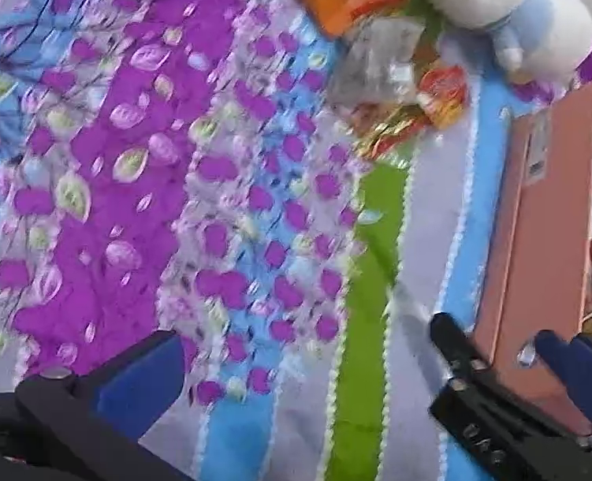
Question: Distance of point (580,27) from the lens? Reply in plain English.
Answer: Its depth is about 0.527 m.

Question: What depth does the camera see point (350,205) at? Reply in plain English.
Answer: Estimated at 0.470 m.

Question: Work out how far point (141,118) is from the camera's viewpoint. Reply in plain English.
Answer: I'd say 0.398 m.

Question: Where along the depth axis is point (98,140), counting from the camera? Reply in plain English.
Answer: Maybe 0.380 m.

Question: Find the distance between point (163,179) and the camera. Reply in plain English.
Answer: 0.395 m.

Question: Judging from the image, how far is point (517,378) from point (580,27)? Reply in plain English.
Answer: Roughly 0.365 m in a straight line.

